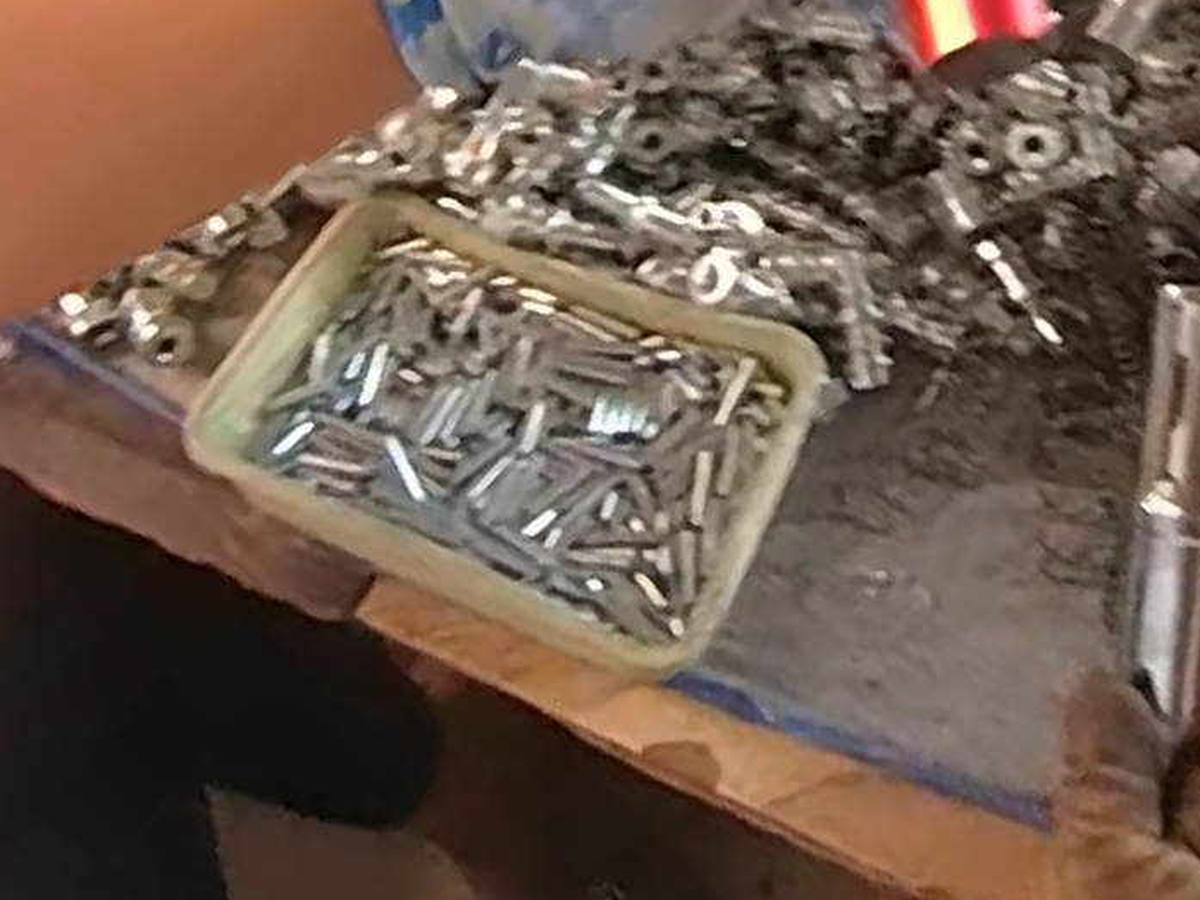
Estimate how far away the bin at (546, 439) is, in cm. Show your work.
Edge pixels: (252, 318), (764, 539)
Real size ≈ 20.2 cm
Size in pixels = sqrt((764 - 252)^2 + (539 - 318)^2) = 558 px
Focal length ≈ 1360 px
Distance from the camera = focal length * real size / size in pixels = 1360 * 20.2 / 558 = 49.2 cm
